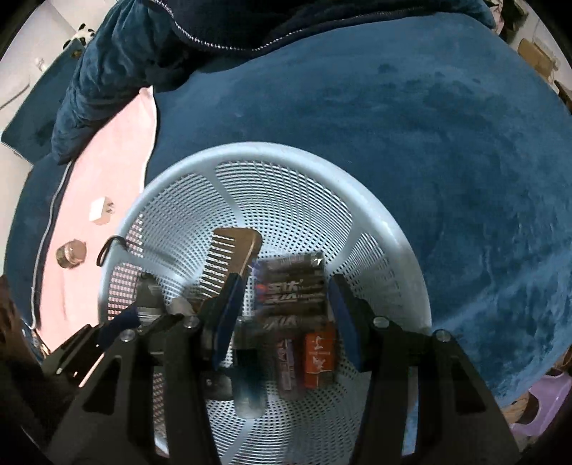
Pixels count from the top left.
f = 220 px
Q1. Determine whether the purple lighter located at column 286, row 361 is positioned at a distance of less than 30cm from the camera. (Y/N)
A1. Y

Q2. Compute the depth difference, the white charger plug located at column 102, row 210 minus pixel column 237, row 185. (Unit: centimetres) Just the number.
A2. 10.2

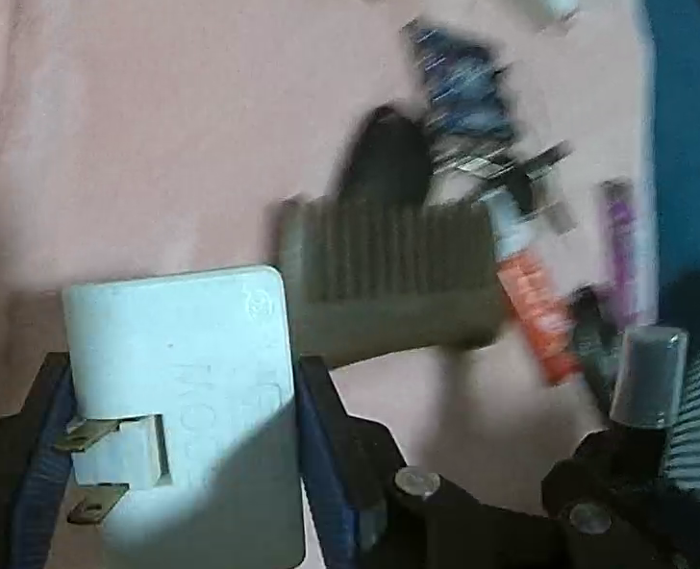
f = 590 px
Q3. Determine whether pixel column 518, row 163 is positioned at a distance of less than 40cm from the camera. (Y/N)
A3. Y

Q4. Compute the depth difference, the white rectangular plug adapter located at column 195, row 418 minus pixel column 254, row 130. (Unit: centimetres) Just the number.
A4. -7.4

